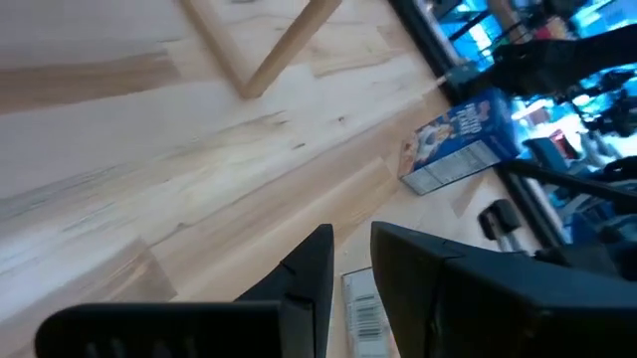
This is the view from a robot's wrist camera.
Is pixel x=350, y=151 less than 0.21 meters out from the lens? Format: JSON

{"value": false}

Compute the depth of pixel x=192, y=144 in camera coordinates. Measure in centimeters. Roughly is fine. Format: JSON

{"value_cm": 23}

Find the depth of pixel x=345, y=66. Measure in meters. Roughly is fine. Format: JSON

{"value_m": 0.42}

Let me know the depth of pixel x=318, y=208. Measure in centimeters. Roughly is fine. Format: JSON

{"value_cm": 29}

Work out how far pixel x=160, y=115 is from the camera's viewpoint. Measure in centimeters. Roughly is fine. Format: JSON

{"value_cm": 23}

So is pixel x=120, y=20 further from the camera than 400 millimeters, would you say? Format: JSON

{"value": false}

